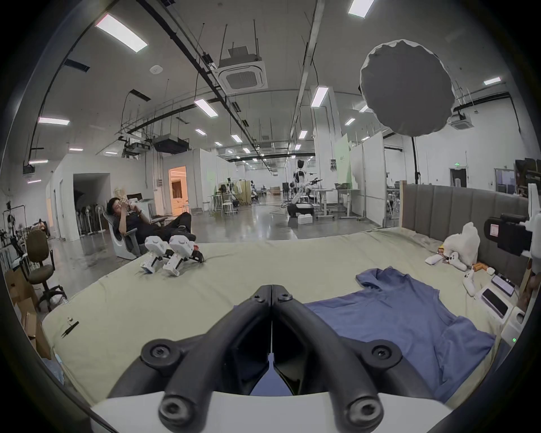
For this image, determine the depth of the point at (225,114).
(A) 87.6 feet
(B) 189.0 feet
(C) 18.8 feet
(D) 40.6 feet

(C)

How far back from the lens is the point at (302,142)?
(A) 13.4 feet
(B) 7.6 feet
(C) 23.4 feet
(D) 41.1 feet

(C)

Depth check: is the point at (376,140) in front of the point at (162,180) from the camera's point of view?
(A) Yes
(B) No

(A)

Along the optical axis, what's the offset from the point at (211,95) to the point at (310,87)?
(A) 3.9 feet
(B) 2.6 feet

(B)

